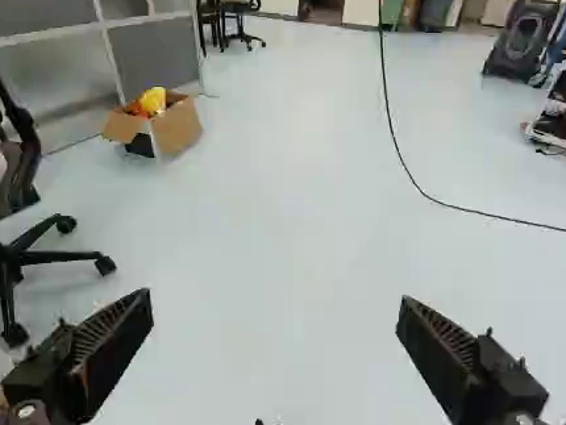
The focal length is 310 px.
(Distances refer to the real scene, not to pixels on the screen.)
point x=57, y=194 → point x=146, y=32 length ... 1.3 m
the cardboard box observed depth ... 2.0 m
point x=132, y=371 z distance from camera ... 1.0 m
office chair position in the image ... x=13, y=257
